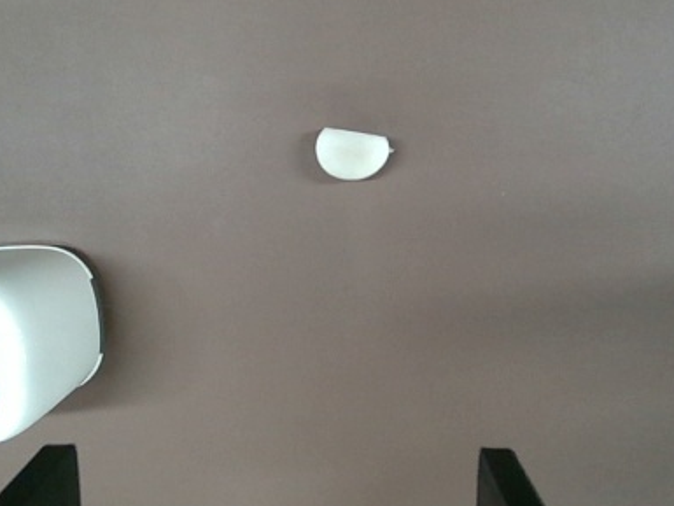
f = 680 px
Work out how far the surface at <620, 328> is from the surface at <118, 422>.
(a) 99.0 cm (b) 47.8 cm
(b) 47.8 cm
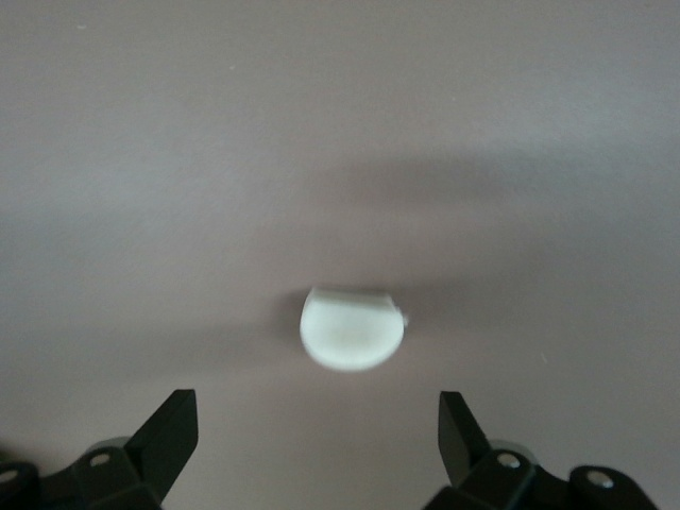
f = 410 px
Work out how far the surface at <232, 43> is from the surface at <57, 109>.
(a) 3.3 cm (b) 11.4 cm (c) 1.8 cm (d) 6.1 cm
(b) 11.4 cm
